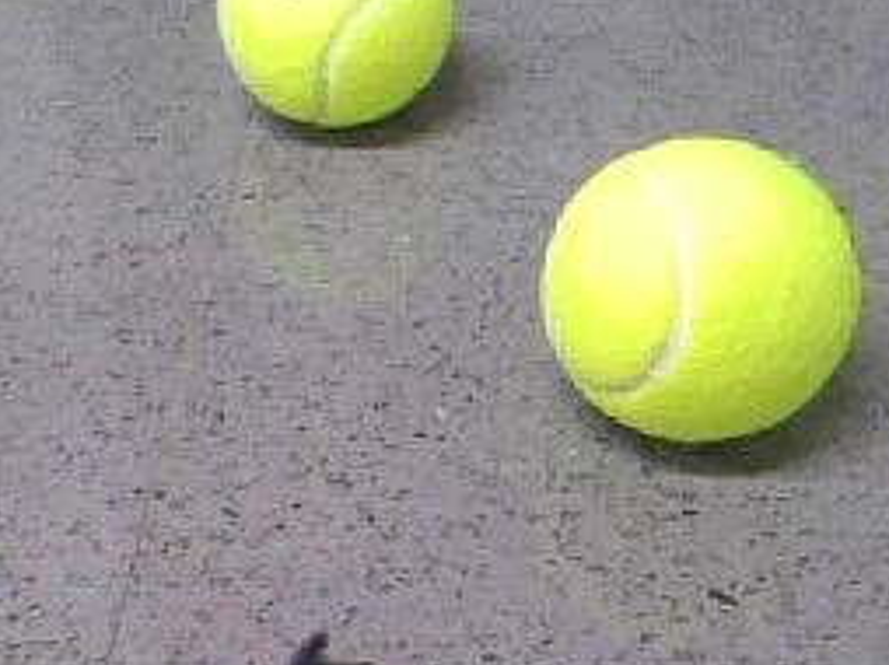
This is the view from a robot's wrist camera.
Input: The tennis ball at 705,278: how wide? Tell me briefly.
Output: Roughly 66 millimetres.
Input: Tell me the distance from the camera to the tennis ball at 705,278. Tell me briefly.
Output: Roughly 349 millimetres from the viewpoint.
